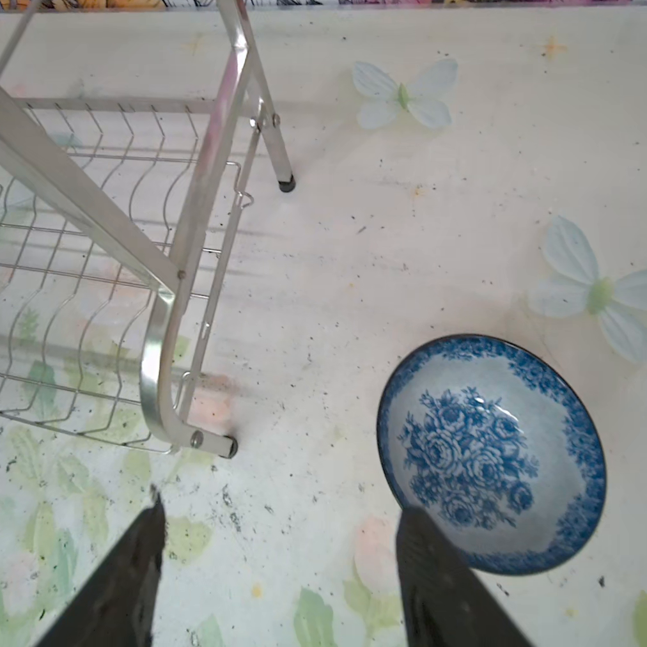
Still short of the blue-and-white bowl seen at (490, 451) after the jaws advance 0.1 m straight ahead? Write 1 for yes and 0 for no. 1
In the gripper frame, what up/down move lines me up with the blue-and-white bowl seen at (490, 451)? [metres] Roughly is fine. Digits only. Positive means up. -0.12
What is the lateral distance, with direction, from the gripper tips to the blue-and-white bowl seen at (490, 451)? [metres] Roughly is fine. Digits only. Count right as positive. 0.14
